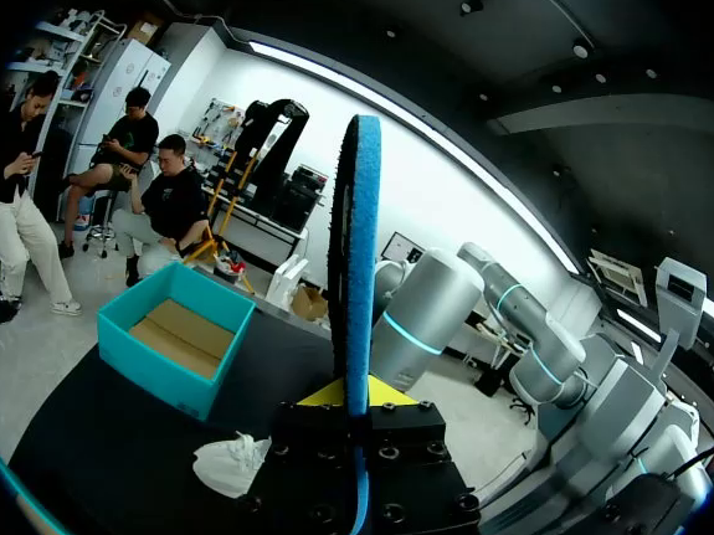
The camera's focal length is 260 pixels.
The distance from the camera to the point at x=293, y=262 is 9.4 ft.
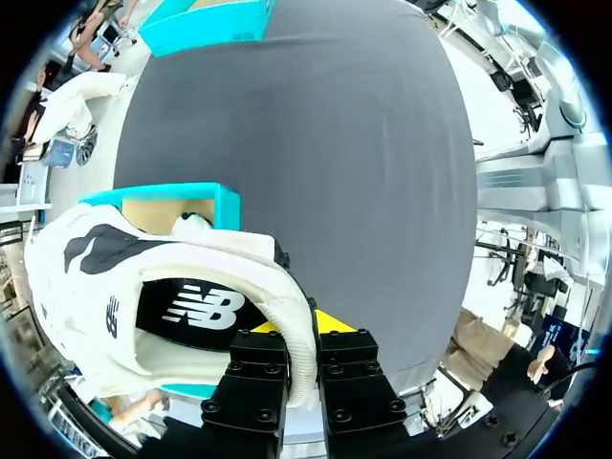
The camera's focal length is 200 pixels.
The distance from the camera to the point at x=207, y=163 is 1.1 ft.
